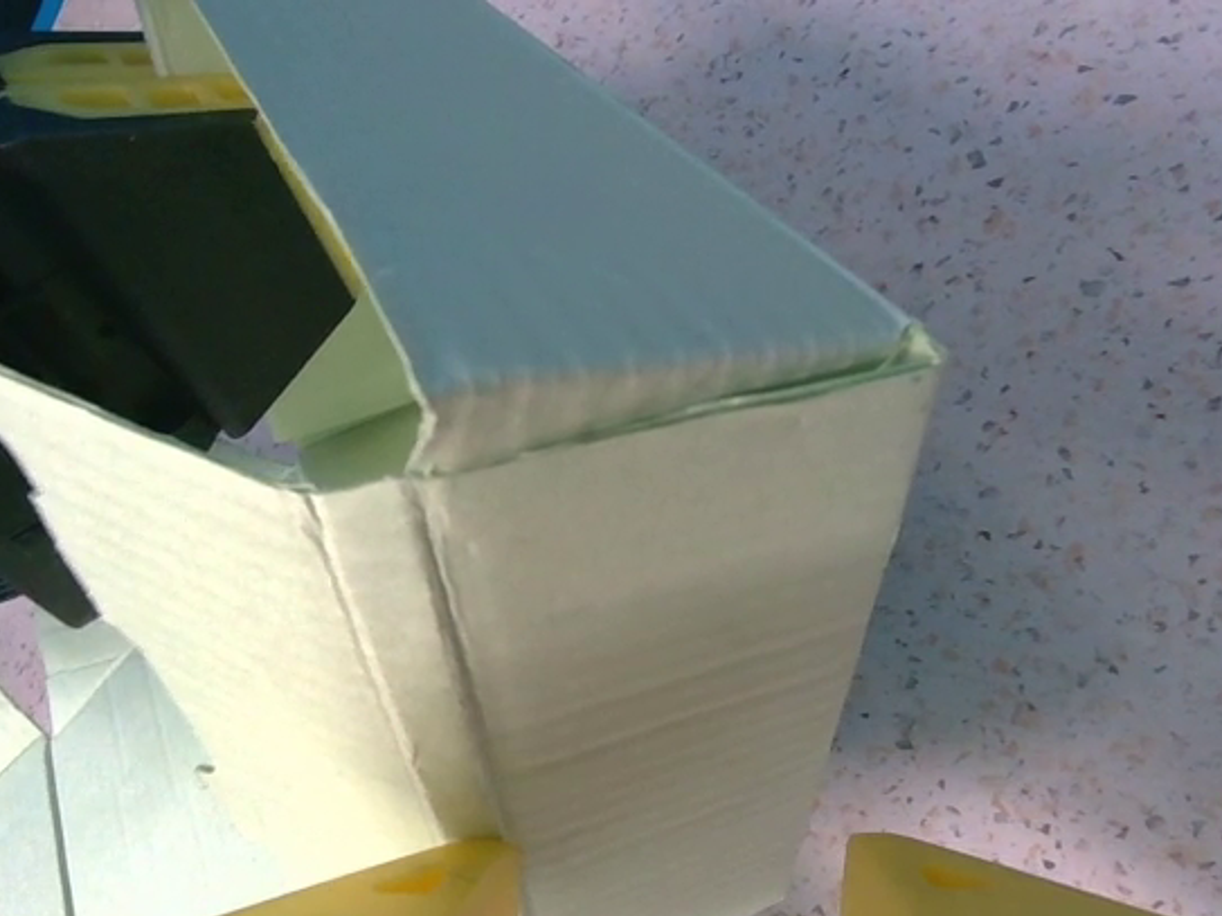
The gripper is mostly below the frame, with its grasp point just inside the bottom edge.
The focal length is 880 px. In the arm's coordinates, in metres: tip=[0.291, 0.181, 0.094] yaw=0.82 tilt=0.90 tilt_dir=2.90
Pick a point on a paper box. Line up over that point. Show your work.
Paper box: at (550, 606)
Spot straight below the gripper: (913, 849)
Gap right in the image ≈ 0.004 m
Gap up in the image ≈ 0.024 m
Image right, in the arm's axes = (cos(yaw), sin(yaw)) = (cos(0.82), sin(0.82)) = (0.682, 0.731)
Image up, in the arm's axes = (-sin(yaw), cos(yaw)) = (-0.731, 0.682)
Move = gap right × image right + gap up × image up = 0.004 × (0.682, 0.731) + 0.024 × (-0.731, 0.682) = (-0.015, 0.019) m
New position = tip + move = (0.291, 0.181) + (-0.015, 0.019) = (0.276, 0.200) m
Length of the move = √((-0.015)² + 0.019²) = 0.024 m
Lined up before the move (within 0.02 m)? 0.024 ≥ 0.02, so no
